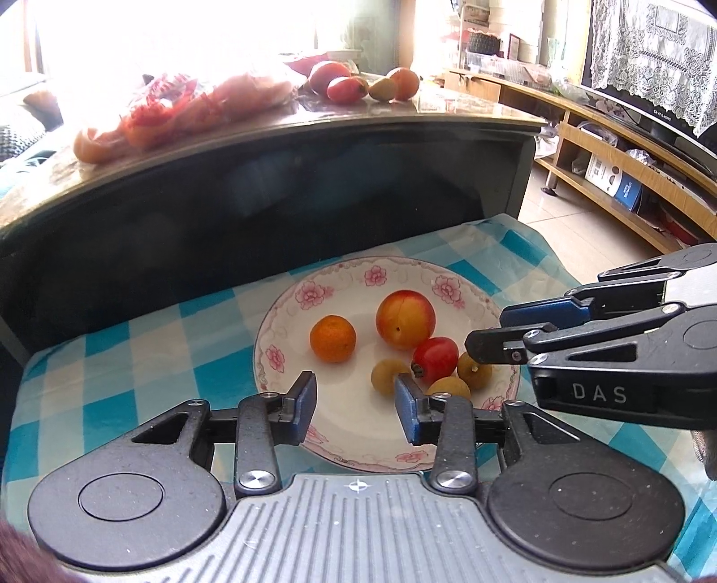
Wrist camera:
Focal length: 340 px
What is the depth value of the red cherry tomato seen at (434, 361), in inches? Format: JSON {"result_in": 8.0}
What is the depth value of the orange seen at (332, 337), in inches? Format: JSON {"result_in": 8.6}
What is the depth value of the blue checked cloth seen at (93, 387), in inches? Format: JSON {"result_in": 8.1}
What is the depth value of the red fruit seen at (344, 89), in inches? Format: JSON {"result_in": 9.8}
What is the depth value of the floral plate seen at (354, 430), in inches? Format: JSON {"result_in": 7.6}
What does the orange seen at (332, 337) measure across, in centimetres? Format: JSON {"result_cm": 3.1}
